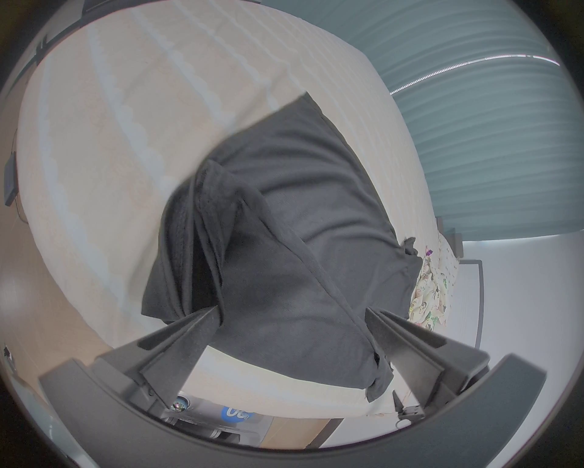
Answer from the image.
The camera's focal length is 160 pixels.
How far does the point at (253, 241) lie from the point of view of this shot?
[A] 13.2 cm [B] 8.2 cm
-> [A]
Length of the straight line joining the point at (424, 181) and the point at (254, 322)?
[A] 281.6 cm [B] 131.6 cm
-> [B]
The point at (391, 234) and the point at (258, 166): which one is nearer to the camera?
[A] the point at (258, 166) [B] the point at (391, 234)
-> [A]
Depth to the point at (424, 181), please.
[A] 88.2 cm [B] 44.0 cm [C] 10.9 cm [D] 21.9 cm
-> [A]
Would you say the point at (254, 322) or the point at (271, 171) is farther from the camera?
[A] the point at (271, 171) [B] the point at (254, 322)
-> [A]
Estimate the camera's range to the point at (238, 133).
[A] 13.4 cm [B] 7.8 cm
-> [A]
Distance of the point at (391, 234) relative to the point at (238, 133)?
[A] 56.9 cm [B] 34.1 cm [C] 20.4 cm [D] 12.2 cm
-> [B]
